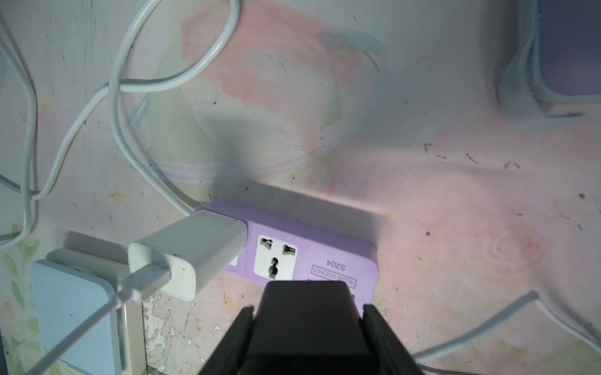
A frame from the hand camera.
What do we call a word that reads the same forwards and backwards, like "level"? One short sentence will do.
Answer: It's called a palindrome.
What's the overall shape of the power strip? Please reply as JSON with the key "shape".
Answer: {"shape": "rectangular"}
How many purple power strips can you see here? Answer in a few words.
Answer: Just one
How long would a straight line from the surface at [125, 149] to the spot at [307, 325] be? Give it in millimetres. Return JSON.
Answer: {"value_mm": 259}
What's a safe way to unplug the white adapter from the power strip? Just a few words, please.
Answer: Grip its body, don't pull the cable
